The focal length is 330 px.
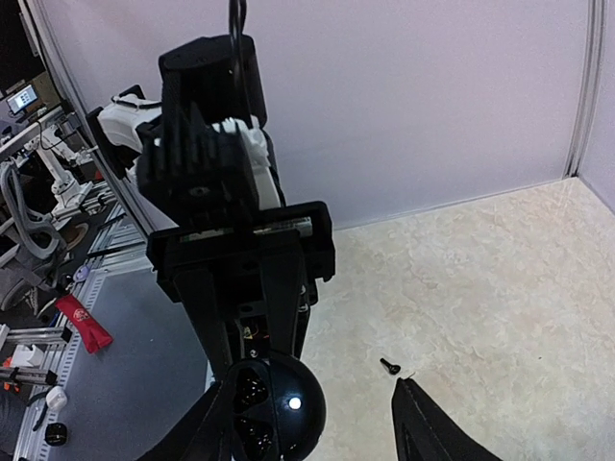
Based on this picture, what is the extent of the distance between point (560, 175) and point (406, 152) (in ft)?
1.469

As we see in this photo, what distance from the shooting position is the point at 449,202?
68.6cm

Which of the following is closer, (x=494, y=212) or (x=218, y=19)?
(x=218, y=19)

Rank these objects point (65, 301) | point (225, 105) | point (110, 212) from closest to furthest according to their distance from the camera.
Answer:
point (225, 105), point (65, 301), point (110, 212)

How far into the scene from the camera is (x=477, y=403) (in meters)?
0.344

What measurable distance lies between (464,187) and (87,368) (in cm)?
87.0

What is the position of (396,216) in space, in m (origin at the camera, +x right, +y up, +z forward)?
(0.174, 0.025, 0.636)

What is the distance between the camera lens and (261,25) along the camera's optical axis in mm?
435

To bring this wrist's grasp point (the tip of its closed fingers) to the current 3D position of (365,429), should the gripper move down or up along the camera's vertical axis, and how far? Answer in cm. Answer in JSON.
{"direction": "down", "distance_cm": 20.1}

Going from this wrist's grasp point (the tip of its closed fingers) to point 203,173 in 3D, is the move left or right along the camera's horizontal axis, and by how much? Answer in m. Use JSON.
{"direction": "left", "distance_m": 0.033}

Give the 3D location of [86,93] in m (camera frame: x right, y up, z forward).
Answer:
(-0.405, 0.247, 0.466)

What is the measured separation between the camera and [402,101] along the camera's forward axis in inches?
20.90

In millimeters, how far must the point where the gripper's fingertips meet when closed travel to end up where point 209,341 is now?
65

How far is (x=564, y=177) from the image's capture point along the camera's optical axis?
644 millimetres

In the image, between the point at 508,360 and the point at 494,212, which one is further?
the point at 494,212

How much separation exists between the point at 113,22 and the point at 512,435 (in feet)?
2.723

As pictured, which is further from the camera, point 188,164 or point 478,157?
point 478,157

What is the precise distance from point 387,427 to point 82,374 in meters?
0.563

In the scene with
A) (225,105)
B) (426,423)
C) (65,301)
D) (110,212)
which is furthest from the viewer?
(110,212)

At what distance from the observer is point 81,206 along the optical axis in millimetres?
1004

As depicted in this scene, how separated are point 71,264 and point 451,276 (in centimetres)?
260.0

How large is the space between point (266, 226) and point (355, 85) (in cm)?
42.9

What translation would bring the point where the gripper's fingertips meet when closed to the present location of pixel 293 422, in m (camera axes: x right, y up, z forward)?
(-0.007, -0.014, 0.007)

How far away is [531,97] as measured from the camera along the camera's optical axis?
0.520 meters

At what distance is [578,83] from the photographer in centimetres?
49.0

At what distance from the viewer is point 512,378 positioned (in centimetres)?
35.1

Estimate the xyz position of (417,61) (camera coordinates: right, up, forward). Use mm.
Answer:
(183, 282, 483)
